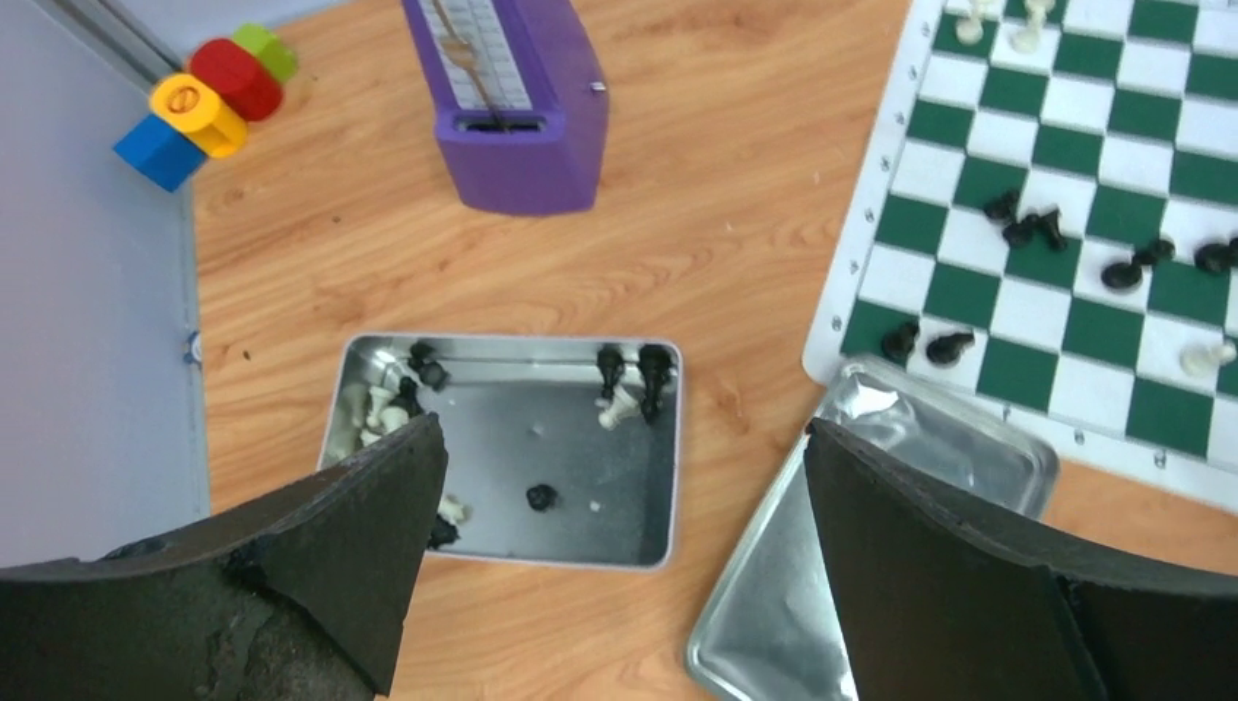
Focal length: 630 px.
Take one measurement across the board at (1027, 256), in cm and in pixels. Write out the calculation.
Real span ≈ 19.3 cm
Edge pixels: (835, 256), (1192, 256)
Span in the image = 1192 − 835 = 357 px
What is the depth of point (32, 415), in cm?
33.3
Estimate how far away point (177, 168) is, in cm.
46.1
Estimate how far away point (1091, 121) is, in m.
0.383
